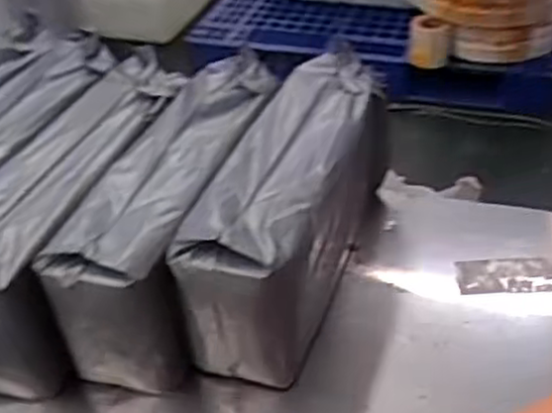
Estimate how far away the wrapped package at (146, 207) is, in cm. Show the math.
Edge pixels: (241, 50), (131, 388)
Physical span ≈ 32.2 cm
Span in pixels = sqrt((241 - 131)^2 + (388 - 50)^2) = 355 px
Focal length ≈ 740 px
Depth = focal length * physical span / span in pixels = 740 * 32.2 / 355 = 67.1 cm
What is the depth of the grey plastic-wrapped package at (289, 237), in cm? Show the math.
Edge pixels: (350, 50), (201, 370)
Physical span ≈ 32.3 cm
Span in pixels = sqrt((350 - 201)^2 + (370 - 50)^2) = 353 px
Depth = focal length * physical span / span in pixels = 740 * 32.3 / 353 = 67.7 cm
